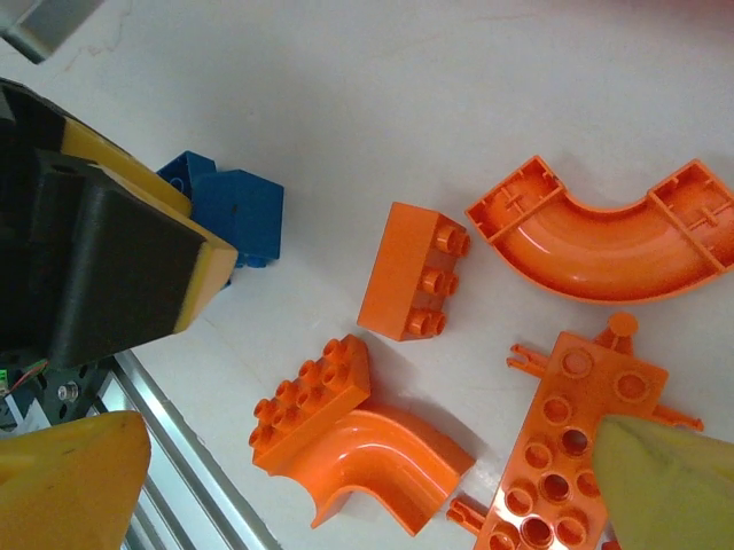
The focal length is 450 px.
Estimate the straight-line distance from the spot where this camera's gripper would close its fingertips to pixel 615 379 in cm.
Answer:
8.3

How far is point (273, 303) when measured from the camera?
0.753 ft

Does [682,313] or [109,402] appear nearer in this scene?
[682,313]

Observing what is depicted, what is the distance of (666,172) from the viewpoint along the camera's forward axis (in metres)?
0.150

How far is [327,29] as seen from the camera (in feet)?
0.750

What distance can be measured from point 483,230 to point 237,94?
0.172 meters

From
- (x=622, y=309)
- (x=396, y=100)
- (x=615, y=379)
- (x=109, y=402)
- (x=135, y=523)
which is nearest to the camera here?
(x=615, y=379)

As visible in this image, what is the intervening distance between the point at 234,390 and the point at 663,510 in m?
0.204

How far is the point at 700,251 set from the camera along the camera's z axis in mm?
131

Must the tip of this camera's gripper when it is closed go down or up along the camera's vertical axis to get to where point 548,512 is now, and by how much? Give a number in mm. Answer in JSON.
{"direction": "down", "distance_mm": 42}

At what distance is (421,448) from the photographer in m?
0.168

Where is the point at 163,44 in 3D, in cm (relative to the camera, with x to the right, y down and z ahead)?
(-13.4, -15.3, 29.6)

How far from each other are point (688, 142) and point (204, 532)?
0.282 m

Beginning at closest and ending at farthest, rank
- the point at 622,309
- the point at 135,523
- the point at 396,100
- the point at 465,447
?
the point at 622,309
the point at 465,447
the point at 396,100
the point at 135,523

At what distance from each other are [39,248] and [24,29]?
2.27 inches

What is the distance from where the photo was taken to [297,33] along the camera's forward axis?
238mm

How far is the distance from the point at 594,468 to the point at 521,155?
0.390ft

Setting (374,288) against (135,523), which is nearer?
(374,288)

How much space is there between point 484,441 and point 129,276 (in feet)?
0.452

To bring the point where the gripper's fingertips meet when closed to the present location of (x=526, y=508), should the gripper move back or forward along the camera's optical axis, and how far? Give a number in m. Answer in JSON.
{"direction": "forward", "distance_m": 0.051}

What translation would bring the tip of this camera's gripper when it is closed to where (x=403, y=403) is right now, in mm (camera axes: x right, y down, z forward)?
(15, 21, 96)

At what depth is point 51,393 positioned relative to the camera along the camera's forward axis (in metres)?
0.311

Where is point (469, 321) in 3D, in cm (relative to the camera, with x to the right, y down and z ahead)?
(4.2, 1.8, 17.9)

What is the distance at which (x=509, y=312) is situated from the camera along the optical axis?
172 millimetres

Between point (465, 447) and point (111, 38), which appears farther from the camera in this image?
point (111, 38)

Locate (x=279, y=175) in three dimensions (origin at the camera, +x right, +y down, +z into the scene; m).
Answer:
(-0.045, -0.052, 0.235)

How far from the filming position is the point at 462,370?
0.179m
